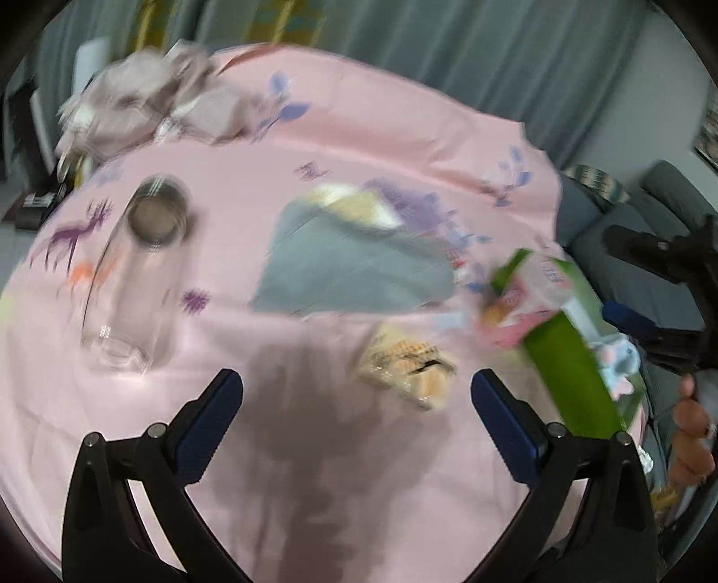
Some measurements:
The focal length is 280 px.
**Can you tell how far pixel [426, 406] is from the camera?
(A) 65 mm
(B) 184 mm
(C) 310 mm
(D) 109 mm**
(B) 184 mm

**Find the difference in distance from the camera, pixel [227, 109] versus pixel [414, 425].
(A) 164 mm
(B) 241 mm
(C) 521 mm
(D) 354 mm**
(A) 164 mm

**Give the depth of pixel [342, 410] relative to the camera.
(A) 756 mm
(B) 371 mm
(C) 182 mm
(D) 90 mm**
(C) 182 mm

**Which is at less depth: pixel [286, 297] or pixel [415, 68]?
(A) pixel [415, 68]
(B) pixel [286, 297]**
(B) pixel [286, 297]

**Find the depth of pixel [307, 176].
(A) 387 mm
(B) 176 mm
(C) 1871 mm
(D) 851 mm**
(A) 387 mm

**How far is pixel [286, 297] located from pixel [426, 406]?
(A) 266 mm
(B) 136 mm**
(B) 136 mm

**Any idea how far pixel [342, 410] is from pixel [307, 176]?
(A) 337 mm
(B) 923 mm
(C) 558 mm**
(A) 337 mm

